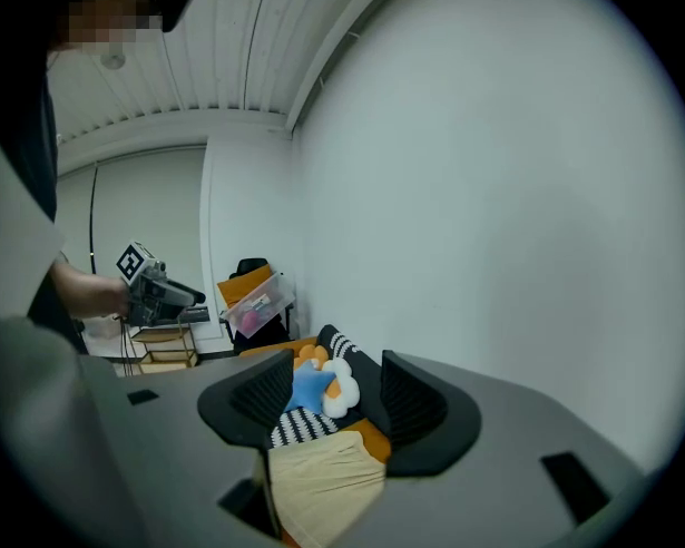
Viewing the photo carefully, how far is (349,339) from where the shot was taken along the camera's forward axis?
1011mm

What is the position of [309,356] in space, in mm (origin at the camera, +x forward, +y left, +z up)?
(1091, 231, -578)

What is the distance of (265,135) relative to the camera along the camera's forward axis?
1.540 meters

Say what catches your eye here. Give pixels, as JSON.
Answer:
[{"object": "shorts", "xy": [317, 489]}]

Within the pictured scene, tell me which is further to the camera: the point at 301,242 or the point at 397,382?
the point at 301,242

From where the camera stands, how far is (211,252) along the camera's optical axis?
1492 mm

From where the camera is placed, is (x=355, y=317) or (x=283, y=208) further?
(x=283, y=208)

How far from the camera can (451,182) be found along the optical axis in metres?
0.391

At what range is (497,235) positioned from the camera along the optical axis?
1.019ft

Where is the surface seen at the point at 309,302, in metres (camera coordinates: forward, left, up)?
(1.724, 0.349, -0.298)

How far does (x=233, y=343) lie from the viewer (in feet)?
4.284

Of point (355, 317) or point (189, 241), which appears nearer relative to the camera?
point (355, 317)

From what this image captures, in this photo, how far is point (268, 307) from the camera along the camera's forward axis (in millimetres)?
1362

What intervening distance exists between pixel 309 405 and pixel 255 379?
0.877 metres

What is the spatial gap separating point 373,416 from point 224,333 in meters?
1.803

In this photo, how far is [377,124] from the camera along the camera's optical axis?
605 millimetres

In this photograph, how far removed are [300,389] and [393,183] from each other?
1043 mm

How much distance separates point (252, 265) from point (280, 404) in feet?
5.899
